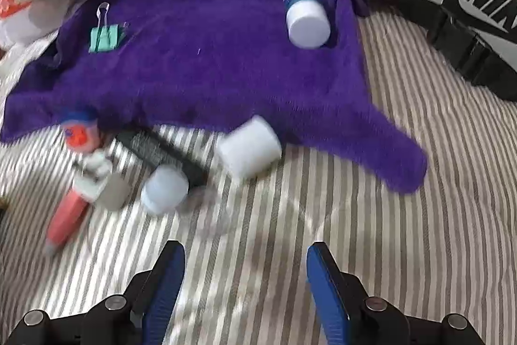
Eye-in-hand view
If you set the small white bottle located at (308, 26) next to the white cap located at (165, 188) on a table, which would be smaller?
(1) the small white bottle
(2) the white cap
2

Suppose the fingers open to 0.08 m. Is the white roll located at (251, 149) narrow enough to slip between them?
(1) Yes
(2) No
1

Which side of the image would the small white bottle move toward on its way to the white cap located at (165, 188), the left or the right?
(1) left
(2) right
1

